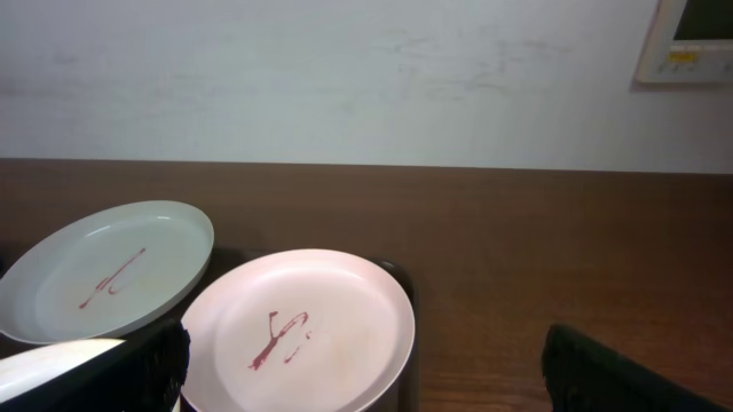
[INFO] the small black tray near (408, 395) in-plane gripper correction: right: 0.031m; down: 0.161m
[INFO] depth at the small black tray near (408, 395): 0.263m
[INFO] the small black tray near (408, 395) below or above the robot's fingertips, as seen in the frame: below
